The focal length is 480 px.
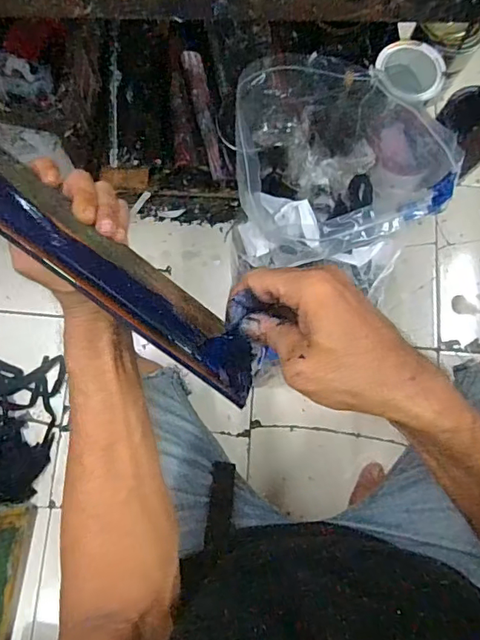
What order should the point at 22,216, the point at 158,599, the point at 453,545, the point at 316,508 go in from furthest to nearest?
the point at 316,508
the point at 453,545
the point at 158,599
the point at 22,216

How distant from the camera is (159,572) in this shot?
345 mm

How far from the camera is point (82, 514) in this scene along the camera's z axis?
34.1 centimetres

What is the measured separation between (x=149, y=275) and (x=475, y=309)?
65.8cm

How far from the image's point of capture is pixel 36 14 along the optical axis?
0.406 meters

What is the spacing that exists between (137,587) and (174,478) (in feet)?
0.685

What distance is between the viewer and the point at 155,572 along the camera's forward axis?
1.127 ft

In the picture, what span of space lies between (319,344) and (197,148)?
580 millimetres

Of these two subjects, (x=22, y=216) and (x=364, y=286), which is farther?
(x=364, y=286)

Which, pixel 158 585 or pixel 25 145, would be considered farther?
pixel 25 145

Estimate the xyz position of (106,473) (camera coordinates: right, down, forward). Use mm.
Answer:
(-95, 108, 344)

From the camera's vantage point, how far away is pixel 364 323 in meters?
0.281

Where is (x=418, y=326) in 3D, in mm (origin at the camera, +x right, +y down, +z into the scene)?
(295, 9, 817)

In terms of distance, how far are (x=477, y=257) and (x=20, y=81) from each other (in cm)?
77.3

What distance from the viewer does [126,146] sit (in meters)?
0.780

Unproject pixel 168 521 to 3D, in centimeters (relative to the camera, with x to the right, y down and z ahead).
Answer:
(-5.3, 14.8, 36.2)

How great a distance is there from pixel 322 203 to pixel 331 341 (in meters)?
0.425

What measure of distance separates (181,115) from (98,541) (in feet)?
2.075

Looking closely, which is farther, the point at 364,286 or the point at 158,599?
the point at 364,286

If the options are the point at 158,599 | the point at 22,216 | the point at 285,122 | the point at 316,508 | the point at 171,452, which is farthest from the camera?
the point at 316,508

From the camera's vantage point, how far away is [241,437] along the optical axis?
0.773 metres

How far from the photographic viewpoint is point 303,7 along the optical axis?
0.398m

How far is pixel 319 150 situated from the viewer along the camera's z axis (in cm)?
64.3
